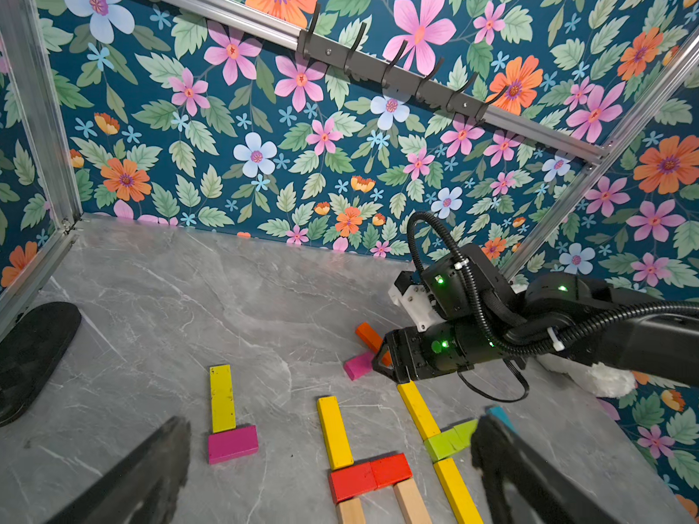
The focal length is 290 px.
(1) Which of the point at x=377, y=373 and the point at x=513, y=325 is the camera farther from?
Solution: The point at x=377, y=373
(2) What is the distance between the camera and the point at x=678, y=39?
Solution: 63 centimetres
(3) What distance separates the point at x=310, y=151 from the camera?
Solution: 62 centimetres
